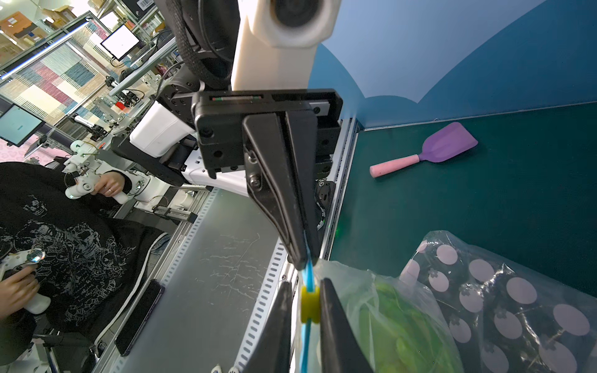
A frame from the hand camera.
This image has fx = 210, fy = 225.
Which one is more distant from the lens: pixel (160, 131) or pixel (456, 44)?
Answer:
pixel (456, 44)
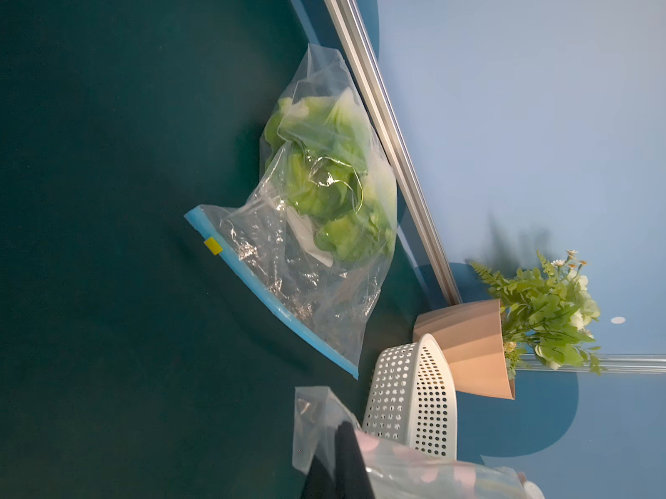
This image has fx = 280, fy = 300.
Which one is more distant from the lens: pixel (532, 291) or pixel (340, 474)?
Answer:
pixel (532, 291)
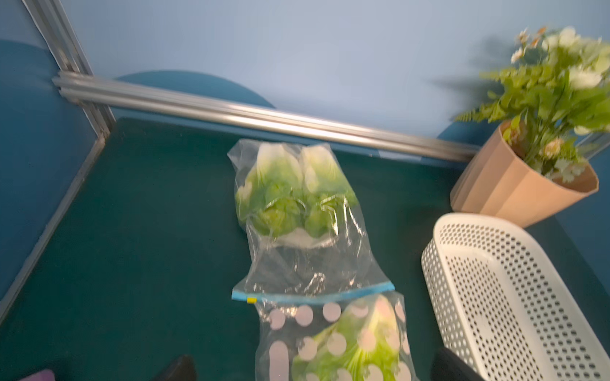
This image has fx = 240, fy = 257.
Which one is more distant from the lens: pixel (218, 266) or pixel (170, 39)?
Answer:
pixel (170, 39)
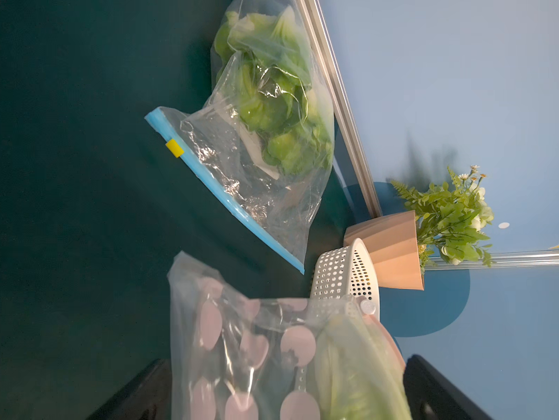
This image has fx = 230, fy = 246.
Which one is more distant from the lens: pixel (418, 92) or pixel (292, 228)?
Answer:
pixel (418, 92)
